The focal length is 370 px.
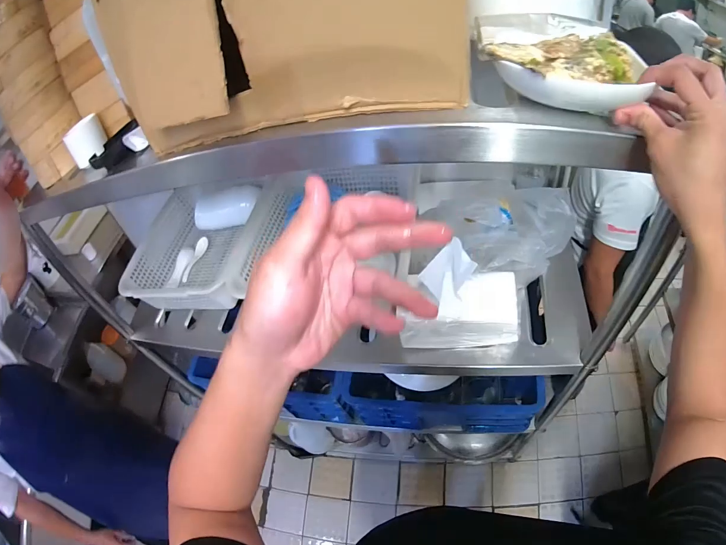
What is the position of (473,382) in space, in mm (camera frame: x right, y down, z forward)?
(296, 299, 935)

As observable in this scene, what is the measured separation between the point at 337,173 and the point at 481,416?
720mm

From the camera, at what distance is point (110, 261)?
61.99 inches

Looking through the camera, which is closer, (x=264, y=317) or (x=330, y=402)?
(x=264, y=317)

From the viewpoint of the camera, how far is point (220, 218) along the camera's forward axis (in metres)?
0.94

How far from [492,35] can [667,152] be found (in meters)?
0.28

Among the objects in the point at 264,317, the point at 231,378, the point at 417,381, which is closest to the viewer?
the point at 264,317

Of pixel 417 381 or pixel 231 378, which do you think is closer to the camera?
pixel 231 378

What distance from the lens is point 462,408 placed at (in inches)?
32.90

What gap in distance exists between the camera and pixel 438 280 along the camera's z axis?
548 mm

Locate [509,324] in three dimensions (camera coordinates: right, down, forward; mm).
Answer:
(240, 86, 569)

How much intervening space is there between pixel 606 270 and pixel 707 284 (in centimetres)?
62.5

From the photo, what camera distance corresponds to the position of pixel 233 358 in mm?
236

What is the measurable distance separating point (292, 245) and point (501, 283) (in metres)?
0.47

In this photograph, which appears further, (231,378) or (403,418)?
(403,418)

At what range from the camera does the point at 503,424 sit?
87.9cm

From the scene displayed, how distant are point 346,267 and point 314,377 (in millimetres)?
799

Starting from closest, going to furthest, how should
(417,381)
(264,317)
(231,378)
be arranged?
(264,317) < (231,378) < (417,381)

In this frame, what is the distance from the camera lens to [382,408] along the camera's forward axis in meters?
0.89

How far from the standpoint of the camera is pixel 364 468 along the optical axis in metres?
1.47

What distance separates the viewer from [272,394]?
0.26m

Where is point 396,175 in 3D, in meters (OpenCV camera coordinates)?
(0.077, -0.239, 0.880)

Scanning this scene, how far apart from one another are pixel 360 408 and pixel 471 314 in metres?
0.48
